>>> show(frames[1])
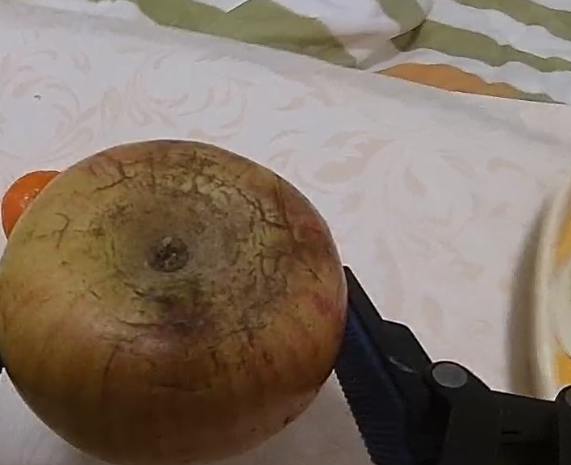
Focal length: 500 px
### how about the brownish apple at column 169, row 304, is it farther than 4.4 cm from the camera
yes

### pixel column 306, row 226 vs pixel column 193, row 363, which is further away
pixel column 306, row 226

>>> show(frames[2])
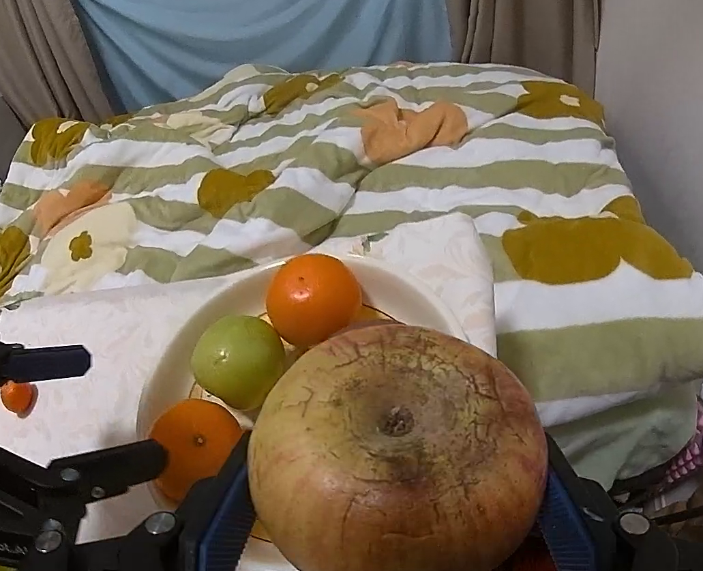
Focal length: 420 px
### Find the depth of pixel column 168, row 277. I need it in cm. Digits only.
63.8

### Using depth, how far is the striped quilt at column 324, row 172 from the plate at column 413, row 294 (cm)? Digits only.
48.7

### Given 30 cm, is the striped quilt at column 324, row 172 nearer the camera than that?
no

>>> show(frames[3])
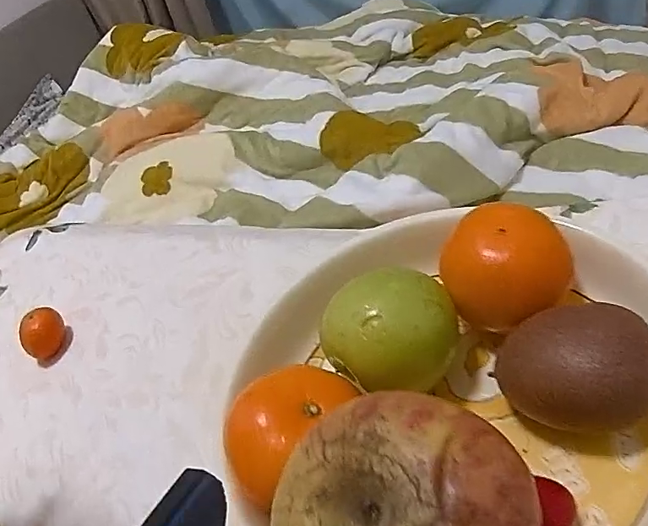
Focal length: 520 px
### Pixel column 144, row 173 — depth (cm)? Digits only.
86.4

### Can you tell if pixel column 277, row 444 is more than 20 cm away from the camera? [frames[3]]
no

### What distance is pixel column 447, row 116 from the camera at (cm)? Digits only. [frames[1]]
24.9

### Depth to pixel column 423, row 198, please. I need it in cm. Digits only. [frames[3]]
55.8

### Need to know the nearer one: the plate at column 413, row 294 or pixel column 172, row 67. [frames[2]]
plate at column 413, row 294

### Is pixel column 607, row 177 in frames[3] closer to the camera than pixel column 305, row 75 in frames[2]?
yes

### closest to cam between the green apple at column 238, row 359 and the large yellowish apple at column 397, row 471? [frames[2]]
large yellowish apple

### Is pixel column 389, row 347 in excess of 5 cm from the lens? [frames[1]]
yes

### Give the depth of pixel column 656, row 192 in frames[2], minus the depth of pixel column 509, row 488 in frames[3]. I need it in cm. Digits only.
63.4

